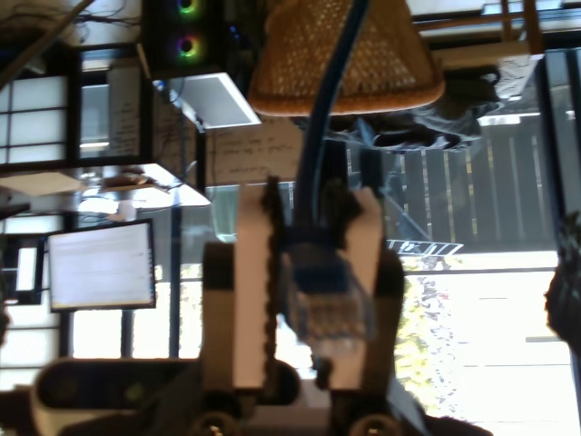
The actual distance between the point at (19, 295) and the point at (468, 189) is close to 2.03m.
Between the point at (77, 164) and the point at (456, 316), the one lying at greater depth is the point at (456, 316).
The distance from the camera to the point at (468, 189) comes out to 2.69m.
